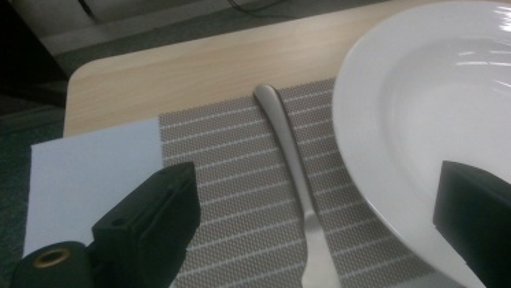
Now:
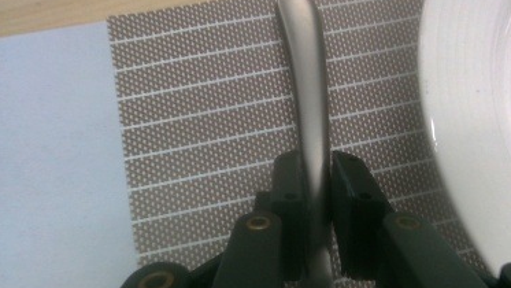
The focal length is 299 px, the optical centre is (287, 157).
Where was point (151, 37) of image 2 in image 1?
[184, 123]
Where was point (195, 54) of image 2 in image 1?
[210, 130]
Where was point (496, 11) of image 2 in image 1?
[376, 93]
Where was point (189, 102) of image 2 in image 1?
[207, 157]
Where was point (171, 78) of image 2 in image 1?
[196, 145]
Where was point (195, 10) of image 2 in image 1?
[210, 107]
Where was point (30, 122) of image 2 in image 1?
[108, 176]
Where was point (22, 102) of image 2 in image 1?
[104, 164]
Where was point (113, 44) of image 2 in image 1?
[161, 128]
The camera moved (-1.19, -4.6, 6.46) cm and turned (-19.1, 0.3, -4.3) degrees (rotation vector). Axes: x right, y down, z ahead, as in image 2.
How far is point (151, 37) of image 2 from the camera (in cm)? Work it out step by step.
Same point in image 1: (184, 123)
Lens distortion: small
Without the rotation = (184, 123) rotated by (19.1, -0.3, 4.3) degrees = (178, 5)
Disparity in y = 5 - 37 = -32 px
Pixels from centre = 5 - 157 = -152 px
Depth = (focal length * move down - pixels from centre * move ahead) / disparity = (299 * (-4.6) - (-152) * 6.46) / (-32) = (-1375.4 - (-981.92)) / (-32) = -393.48 / (-32) = 12.3 cm
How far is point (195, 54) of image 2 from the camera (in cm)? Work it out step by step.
Same point in image 1: (210, 130)
Lens distortion: small
Without the rotation = (210, 130) rotated by (19.1, -0.3, 4.3) degrees = (207, 16)
Disparity in y = 16 - 54 = -38 px
Pixels from centre = 16 - 157 = -141 px
Depth = (focal length * move down - pixels from centre * move ahead) / disparity = (299 * (-4.6) - (-141) * 6.46) / (-38) = (-1375.4 - (-910.86)) / (-38) = -464.54 / (-38) = 12.2 cm
